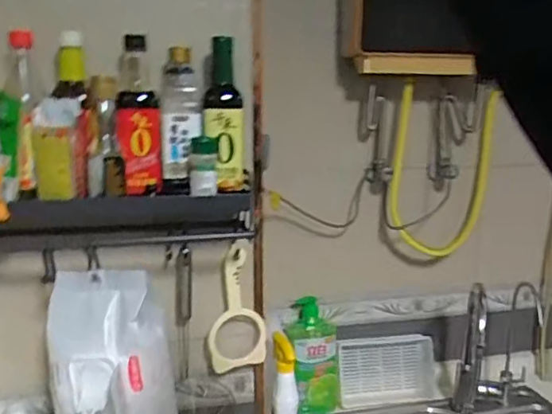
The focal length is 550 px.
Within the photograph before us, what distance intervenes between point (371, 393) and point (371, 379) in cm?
3.6

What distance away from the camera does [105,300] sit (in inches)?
28.87

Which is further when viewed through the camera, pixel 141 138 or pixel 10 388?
pixel 10 388

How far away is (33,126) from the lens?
69.3 cm

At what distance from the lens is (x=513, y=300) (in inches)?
51.33

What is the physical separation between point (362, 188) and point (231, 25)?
0.420 m

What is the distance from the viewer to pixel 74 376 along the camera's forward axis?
732mm

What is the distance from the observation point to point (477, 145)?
1169 millimetres

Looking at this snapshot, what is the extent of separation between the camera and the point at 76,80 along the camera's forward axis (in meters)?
0.717

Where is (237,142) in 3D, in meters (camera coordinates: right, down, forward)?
(-0.053, -0.088, 0.763)

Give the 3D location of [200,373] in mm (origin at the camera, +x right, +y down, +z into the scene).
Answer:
(-123, 272, 904)

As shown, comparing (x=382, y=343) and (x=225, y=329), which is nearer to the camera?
(x=225, y=329)

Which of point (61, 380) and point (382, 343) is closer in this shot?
point (61, 380)

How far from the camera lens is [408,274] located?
4.349ft

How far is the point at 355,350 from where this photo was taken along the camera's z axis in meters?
1.251

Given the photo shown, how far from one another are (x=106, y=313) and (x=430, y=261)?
79.2 centimetres

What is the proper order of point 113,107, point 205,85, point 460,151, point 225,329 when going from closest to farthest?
point 113,107 < point 205,85 < point 225,329 < point 460,151

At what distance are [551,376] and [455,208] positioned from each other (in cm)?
49.8

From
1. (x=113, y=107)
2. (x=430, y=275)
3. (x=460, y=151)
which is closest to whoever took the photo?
(x=113, y=107)

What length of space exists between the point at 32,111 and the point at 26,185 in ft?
0.302

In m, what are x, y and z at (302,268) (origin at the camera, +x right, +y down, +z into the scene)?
(0.062, 0.143, 1.287)

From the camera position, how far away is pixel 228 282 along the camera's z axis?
871mm

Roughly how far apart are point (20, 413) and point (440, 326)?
2.956 ft
